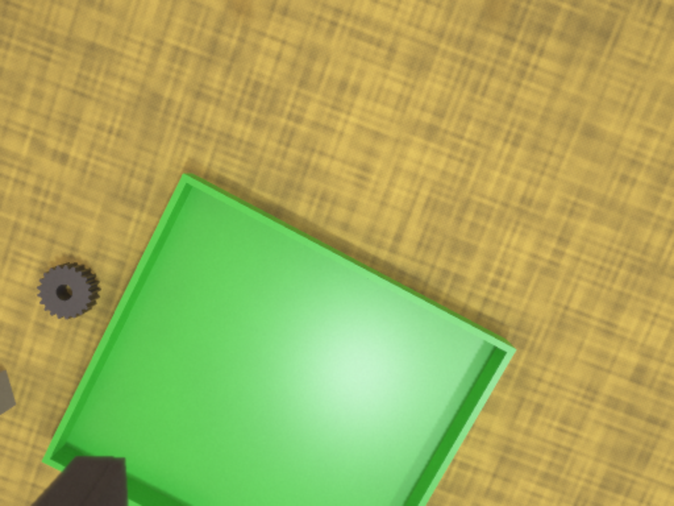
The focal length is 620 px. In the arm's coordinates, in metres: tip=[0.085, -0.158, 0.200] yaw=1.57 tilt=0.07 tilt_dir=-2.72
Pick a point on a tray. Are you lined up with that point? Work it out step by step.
Tray: at (274, 370)
Spot straight below the gripper: (371, 260)
Gap right in the picture ≈ -0.060 m
Gap up in the picture ≈ -0.069 m
Picture right, in the arm's axes = (cos(yaw), sin(yaw)) = (cos(1.57), sin(1.57)) = (0.001, 1.000)
Picture up, in the arm's axes = (-sin(yaw), cos(yaw)) = (-1.000, 0.001)
Move = gap right × picture right + gap up × picture up = -0.060 × (0.001, 1.000) + (-0.069) × (-1.000, 0.001) = (0.069, -0.060) m
Goal = tip + move = (0.085, -0.158) + (0.069, -0.060) = (0.154, -0.218) m
Length of the move = √(0.069² + (-0.060)²) = 0.091 m
Lined up (within 0.02 m)? 0.091 ≥ 0.02, so no
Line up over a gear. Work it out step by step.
Gear: at (59, 294)
Spot straight below the gripper: (371, 260)
Gap right in the picture ≈ -0.189 m
Gap up in the picture ≈ -0.021 m
Picture right, in the arm's axes = (cos(yaw), sin(yaw)) = (cos(1.57), sin(1.57)) = (0.001, 1.000)
Picture up, in the arm's axes = (-sin(yaw), cos(yaw)) = (-1.000, 0.001)
Move = gap right × picture right + gap up × picture up = -0.189 × (0.001, 1.000) + (-0.021) × (-1.000, 0.001) = (0.021, -0.189) m
Goal = tip + move = (0.085, -0.158) + (0.021, -0.189) = (0.106, -0.347) m
Length of the move = √(0.021² + (-0.189)²) = 0.190 m
Lined up to begin with (within 0.02 m)? 0.190 ≥ 0.02, so no
